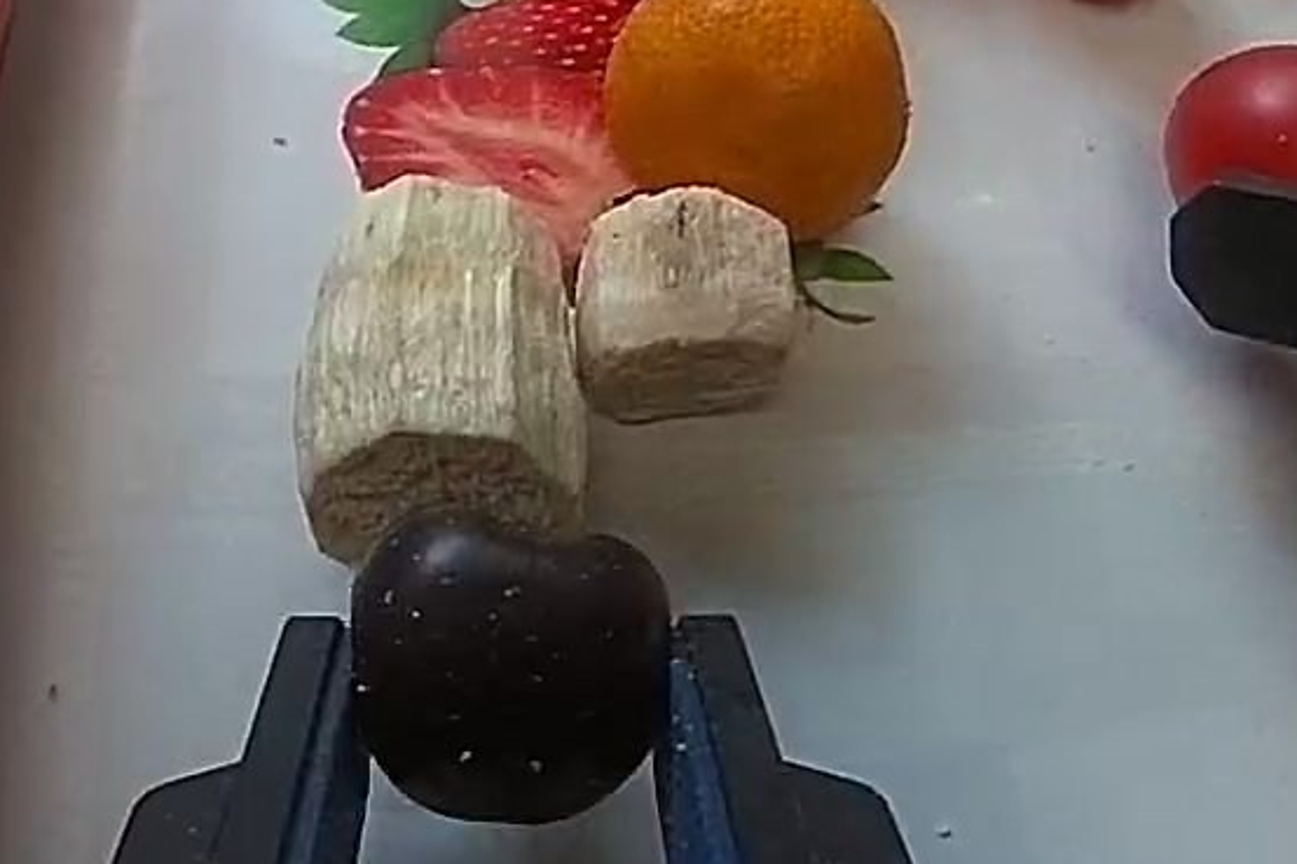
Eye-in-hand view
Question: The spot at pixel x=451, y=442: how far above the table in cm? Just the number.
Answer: 2.3

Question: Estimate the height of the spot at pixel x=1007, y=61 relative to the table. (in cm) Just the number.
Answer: 0.0

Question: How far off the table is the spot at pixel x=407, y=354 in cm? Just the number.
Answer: 2.4

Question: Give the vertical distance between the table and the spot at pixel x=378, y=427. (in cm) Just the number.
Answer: 2.3

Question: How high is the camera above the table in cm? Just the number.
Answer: 14.0

